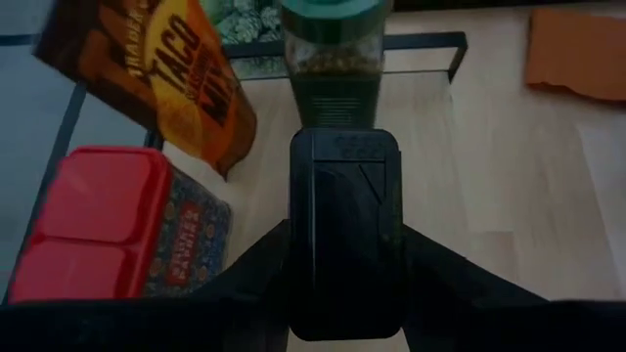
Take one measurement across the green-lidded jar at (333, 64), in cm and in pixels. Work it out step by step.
Real span ≈ 4.0 cm
Edge pixels: (287, 64), (382, 64)
Span in the image = 382 - 287 = 95 px
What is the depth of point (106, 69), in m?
0.10
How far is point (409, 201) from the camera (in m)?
0.17
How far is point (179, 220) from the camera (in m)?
0.13
